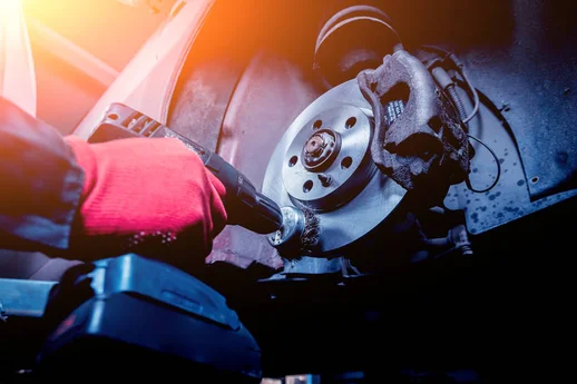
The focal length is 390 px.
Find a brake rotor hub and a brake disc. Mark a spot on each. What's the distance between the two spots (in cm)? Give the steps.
Brake rotor hub: at (329, 158), depth ~ 54.4 cm
Brake disc: at (333, 170), depth ~ 54.3 cm
Difference across the image ~ 1.8 cm
Depth difference = 54.4 - 54.3 = 0.1 cm
Straight-line distance = sqrt(difference across the image**2 + depth difference**2) = sqrt(1.8**2 + 0.1**2) = 1.8 cm
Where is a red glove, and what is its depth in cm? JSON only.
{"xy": [146, 200], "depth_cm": 34.9}
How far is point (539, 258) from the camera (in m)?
0.492
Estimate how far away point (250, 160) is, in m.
0.700
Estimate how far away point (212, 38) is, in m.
0.717
